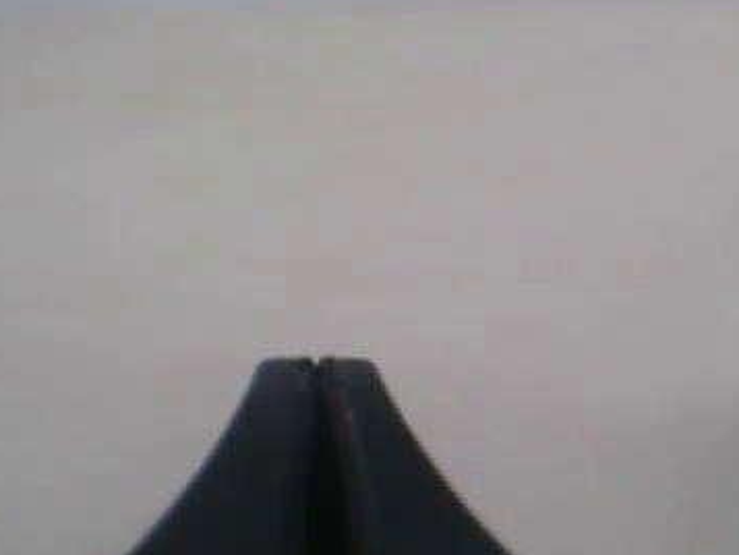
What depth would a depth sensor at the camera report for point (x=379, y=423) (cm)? 10
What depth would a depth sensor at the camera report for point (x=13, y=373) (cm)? 42
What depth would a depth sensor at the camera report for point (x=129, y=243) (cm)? 49
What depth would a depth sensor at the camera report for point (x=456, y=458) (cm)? 37
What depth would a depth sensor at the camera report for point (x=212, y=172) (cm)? 53
